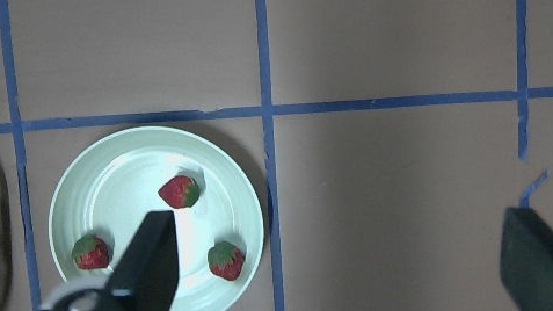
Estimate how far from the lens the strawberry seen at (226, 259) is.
49.1 centimeters
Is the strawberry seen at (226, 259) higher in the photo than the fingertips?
nope
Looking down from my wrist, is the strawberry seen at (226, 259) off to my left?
yep
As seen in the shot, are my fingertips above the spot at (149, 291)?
yep
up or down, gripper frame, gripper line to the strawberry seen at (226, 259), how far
down: 17.8 centimeters
